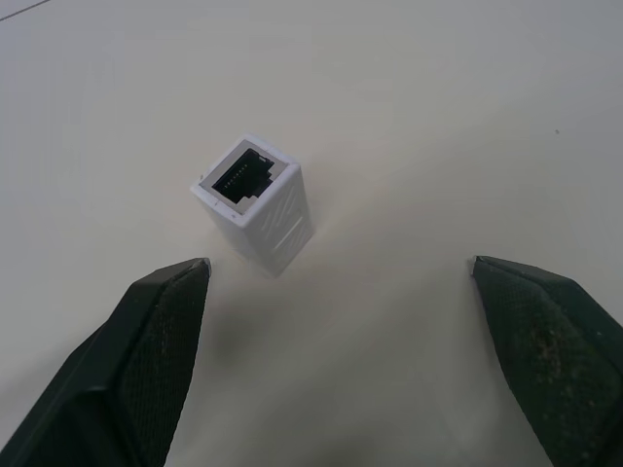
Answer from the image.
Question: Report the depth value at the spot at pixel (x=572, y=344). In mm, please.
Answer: Around 62 millimetres.

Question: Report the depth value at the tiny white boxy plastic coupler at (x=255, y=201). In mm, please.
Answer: Around 84 millimetres.

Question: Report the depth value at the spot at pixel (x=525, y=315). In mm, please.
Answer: Around 75 millimetres.

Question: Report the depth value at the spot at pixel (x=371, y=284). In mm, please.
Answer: Around 107 millimetres.

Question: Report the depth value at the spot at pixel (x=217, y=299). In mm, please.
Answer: Around 108 millimetres.

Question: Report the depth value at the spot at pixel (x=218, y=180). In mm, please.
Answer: Around 88 millimetres.

